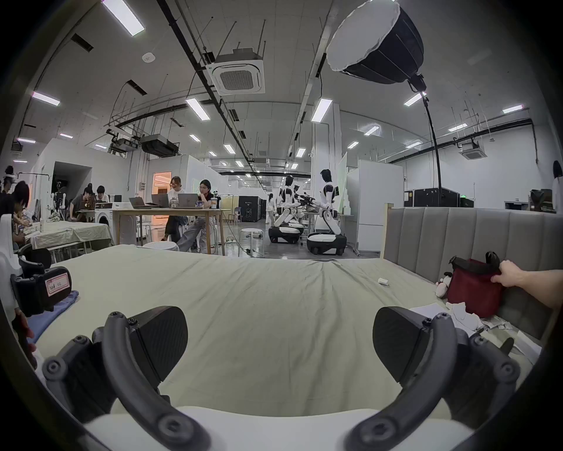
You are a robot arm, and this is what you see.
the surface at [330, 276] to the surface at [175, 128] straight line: 984.9 cm.
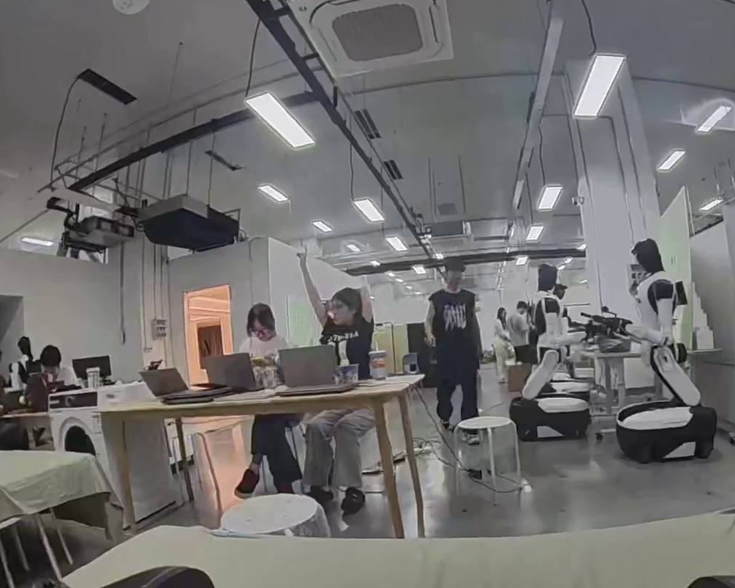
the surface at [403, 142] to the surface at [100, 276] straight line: 621.3 cm.
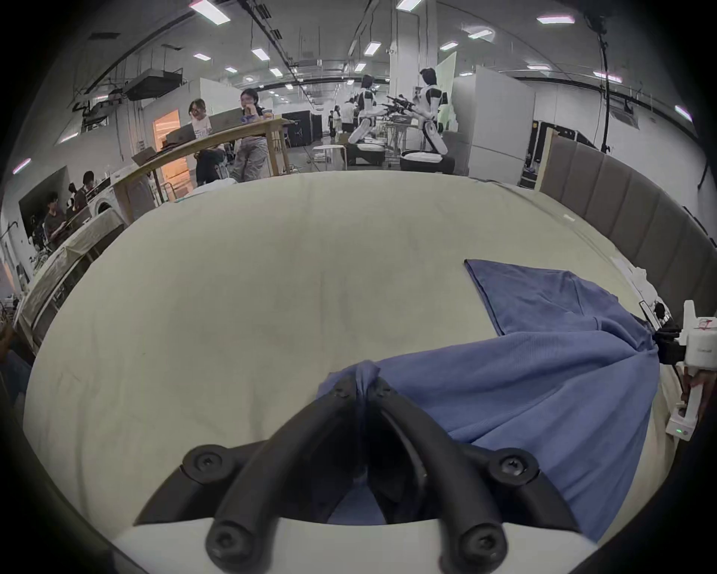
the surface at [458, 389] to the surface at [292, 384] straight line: 12.4 cm.
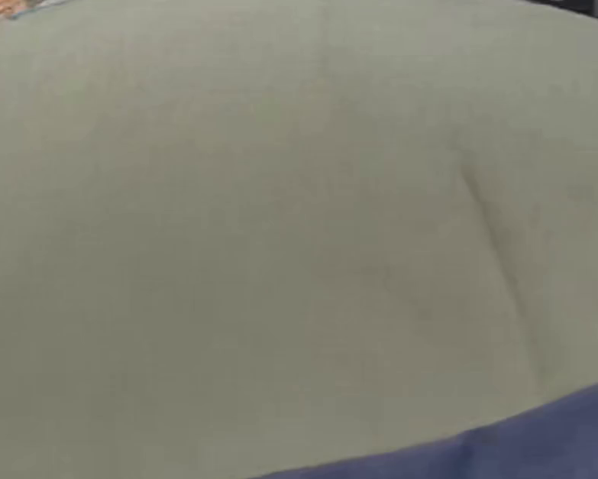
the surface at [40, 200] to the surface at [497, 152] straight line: 23.5 cm.
